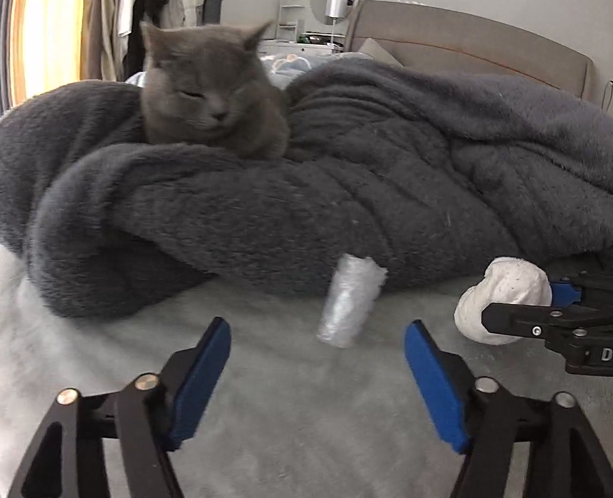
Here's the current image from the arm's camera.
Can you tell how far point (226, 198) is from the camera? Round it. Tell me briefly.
7 in, roughly.

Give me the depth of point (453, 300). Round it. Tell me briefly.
Approximately 10 in.

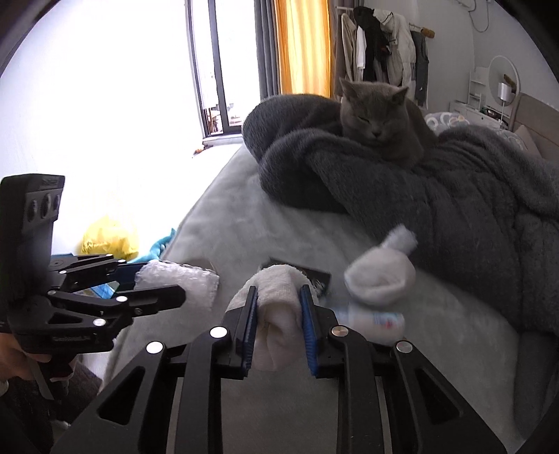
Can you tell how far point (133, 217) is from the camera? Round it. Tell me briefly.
46 in, roughly.

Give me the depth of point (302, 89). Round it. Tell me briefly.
Approximately 59 in.

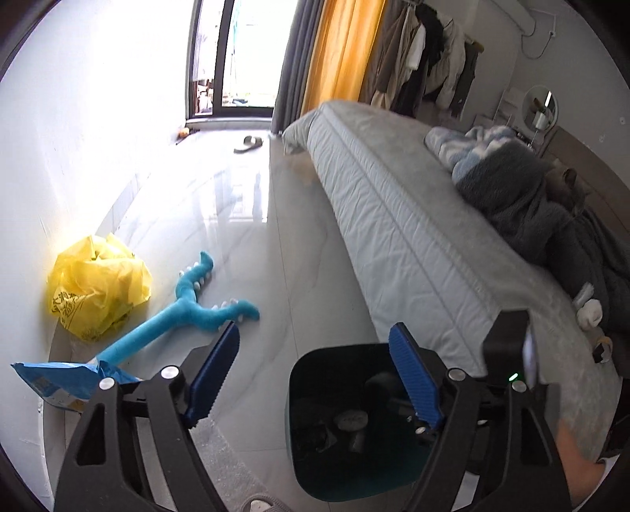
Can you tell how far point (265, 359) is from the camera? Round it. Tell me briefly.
22 in, roughly.

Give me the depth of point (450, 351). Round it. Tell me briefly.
Approximately 11 in.

